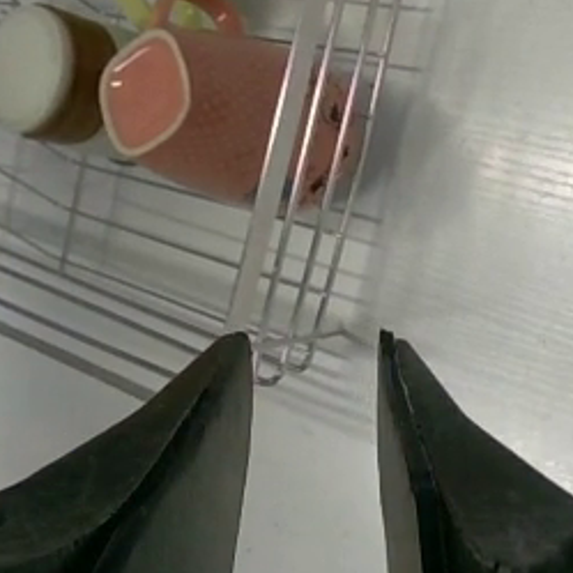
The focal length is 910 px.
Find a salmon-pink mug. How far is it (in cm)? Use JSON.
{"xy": [189, 95], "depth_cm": 36.2}
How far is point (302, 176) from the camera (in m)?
0.390
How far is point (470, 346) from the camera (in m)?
0.425
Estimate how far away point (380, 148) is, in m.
0.459
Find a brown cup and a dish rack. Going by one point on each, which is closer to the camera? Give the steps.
Brown cup: at (44, 56), depth ≈ 43.7 cm
Dish rack: at (65, 249), depth ≈ 58.0 cm
Comparison: 43.7 < 58.0
Answer: brown cup
